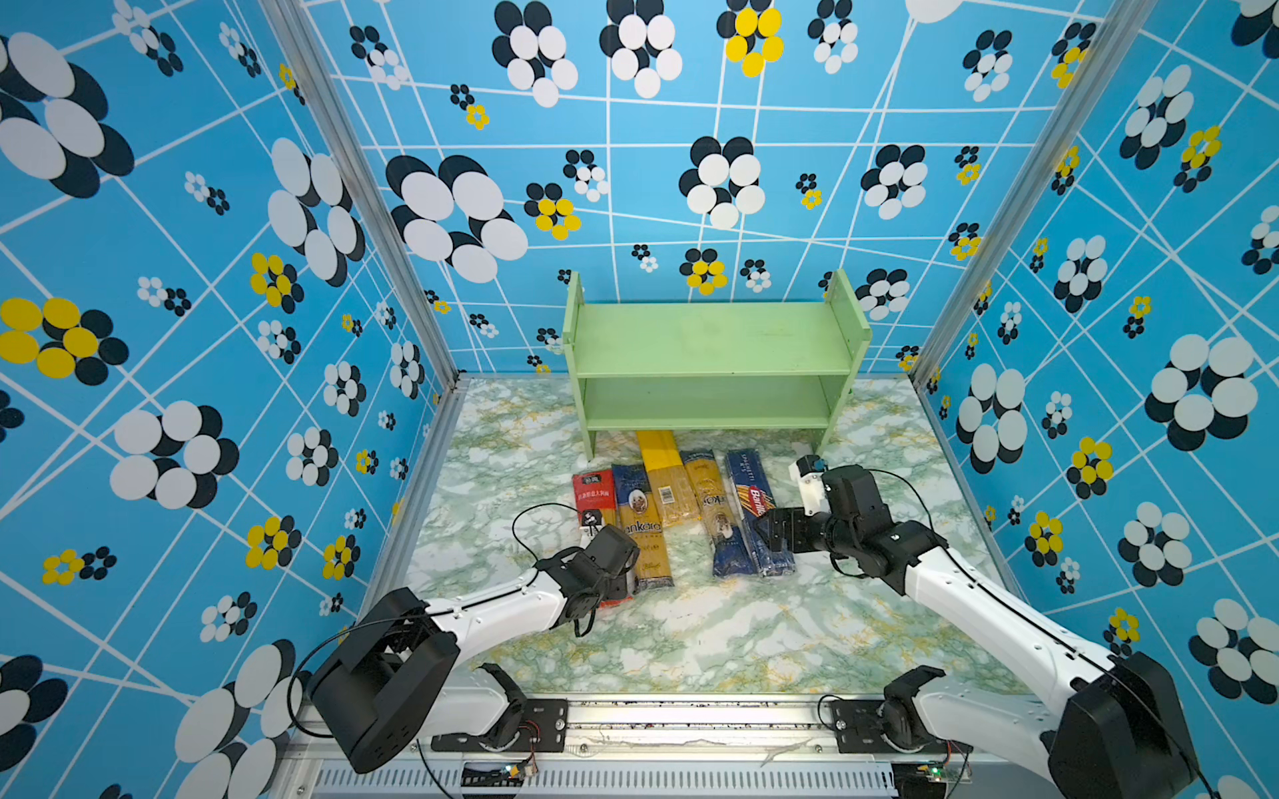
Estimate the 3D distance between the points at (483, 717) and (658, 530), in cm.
42.9
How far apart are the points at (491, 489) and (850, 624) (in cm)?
73.2
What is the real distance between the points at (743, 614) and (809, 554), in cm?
17.3
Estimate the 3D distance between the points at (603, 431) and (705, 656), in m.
0.52
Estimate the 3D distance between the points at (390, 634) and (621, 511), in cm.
53.3
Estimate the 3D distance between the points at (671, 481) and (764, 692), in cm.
40.3
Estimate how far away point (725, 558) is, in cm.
89.0
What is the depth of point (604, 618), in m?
0.85
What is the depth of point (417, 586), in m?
0.90
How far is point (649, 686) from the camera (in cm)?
79.1
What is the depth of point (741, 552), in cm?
89.3
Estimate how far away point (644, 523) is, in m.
0.94
